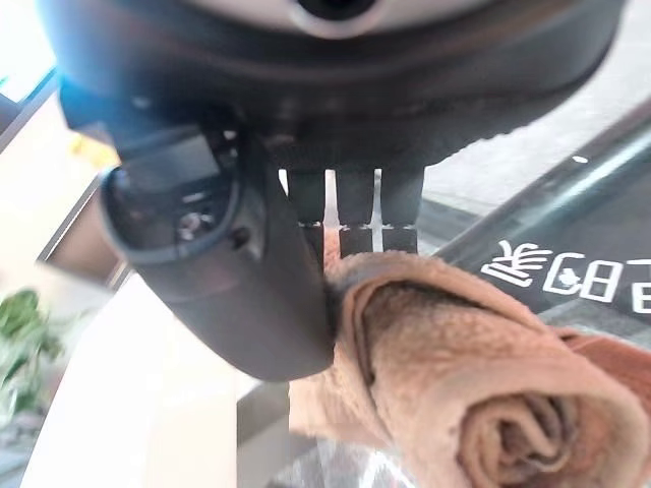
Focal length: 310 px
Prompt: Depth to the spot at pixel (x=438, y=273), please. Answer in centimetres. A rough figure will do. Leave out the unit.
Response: 8

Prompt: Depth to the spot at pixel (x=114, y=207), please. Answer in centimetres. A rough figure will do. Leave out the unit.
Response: 6

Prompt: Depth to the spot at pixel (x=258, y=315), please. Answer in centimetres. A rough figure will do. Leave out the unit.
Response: 7

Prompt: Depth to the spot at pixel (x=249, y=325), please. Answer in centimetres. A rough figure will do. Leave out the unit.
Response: 7

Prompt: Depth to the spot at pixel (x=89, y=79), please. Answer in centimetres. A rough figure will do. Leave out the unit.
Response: 5

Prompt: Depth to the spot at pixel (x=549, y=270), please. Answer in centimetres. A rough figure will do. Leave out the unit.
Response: 15

